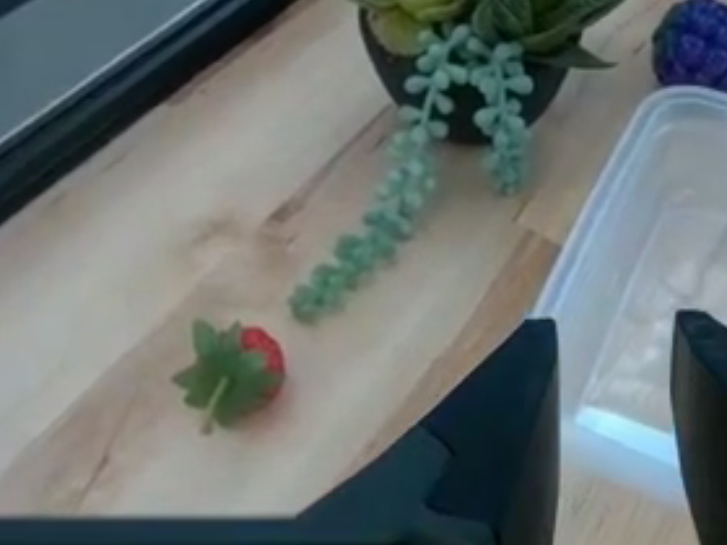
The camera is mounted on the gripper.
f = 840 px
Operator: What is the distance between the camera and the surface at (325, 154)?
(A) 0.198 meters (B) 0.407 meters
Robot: B
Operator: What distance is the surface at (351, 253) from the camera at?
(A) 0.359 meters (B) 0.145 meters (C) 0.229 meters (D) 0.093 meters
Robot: A
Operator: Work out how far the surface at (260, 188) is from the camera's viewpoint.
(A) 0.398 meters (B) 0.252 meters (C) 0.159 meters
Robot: A
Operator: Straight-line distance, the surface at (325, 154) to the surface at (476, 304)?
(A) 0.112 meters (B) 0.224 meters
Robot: A
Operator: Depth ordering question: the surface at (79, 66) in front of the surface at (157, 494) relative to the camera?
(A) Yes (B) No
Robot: B
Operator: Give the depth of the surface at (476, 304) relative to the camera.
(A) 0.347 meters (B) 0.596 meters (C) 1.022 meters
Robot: A
